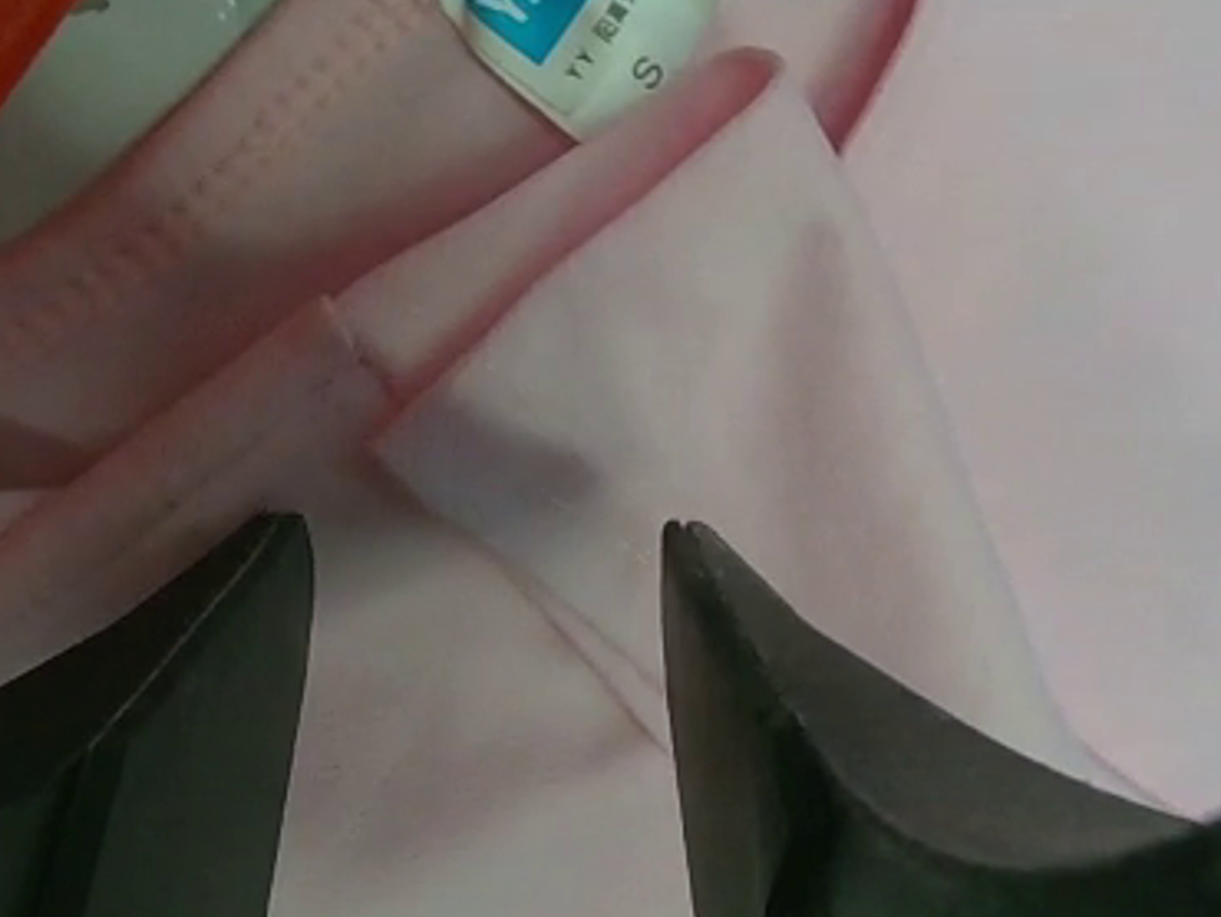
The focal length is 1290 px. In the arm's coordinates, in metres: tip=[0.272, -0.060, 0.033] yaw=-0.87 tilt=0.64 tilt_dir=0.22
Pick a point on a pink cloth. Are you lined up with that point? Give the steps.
Pink cloth: pixel (1120, 361)
Where the gripper would land, going straight down: (453, 508)
Error right in the picture ≈ 0.115 m
Error up in the picture ≈ 0.004 m
Picture right, in the arm's axes = (cos(yaw), sin(yaw)) = (cos(-0.87), sin(-0.87)) = (0.645, -0.764)
Picture up, in the arm's axes = (-sin(yaw), cos(yaw)) = (0.764, 0.645)
Move = error right * picture right + error up * picture up = 0.115 * (0.645, -0.764) + 0.004 * (0.764, 0.645) = (0.077, -0.085) m
Target = tip + move = (0.272, -0.060) + (0.077, -0.085) = (0.349, -0.145) m
Distance to move = sqrt(0.077^2 + (-0.085)^2) = 0.115 m
Lined up (within 0.02 m)? 0.115 >= 0.02, so no
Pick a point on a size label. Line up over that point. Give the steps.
Size label: pixel (579, 4)
Where the gripper would land, going straight down: (453, 508)
Error right in the picture ≈ 0.016 m
Error up in the picture ≈ 0.061 m
Picture right, in the arm's axes = (cos(yaw), sin(yaw)) = (cos(-0.87), sin(-0.87)) = (0.645, -0.764)
Picture up, in the arm's axes = (-sin(yaw), cos(yaw)) = (0.764, 0.645)
Move = error right * picture right + error up * picture up = 0.016 * (0.645, -0.764) + 0.061 * (0.764, 0.645) = (0.057, 0.027) m
Target = tip + move = (0.272, -0.060) + (0.057, 0.027) = (0.329, -0.033) m
Distance to move = sqrt(0.057^2 + 0.027^2) = 0.063 m
Lined up to begin with (within 0.02 m)? 0.063 >= 0.02, so no
